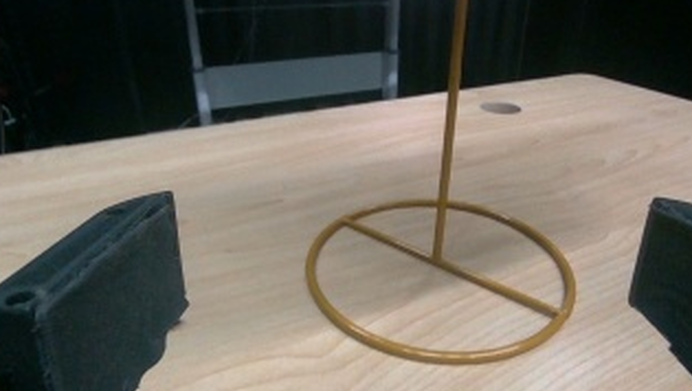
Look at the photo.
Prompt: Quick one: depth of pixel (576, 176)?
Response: About 41cm

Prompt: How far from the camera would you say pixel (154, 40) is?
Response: About 165cm

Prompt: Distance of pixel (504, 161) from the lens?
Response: About 44cm

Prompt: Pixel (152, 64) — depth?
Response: About 167cm

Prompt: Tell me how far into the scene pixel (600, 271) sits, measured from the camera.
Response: About 29cm

